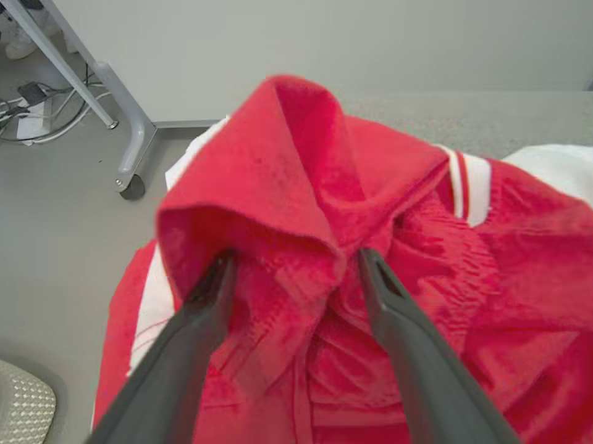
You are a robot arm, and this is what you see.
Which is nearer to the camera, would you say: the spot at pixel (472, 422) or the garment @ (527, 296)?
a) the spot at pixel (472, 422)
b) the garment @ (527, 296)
a) the spot at pixel (472, 422)
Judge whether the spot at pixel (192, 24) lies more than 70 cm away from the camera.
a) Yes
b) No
b) No
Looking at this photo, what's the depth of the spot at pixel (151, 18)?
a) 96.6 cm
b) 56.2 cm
b) 56.2 cm
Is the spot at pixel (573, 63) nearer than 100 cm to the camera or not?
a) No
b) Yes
b) Yes
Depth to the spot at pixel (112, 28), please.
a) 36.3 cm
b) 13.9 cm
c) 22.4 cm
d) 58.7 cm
d) 58.7 cm
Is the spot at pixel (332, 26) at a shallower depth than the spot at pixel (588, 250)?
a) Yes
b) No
b) No
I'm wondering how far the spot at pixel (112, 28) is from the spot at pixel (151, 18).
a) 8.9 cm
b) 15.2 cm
a) 8.9 cm
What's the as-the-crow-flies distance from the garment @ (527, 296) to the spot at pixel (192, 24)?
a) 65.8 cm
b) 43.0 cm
a) 65.8 cm
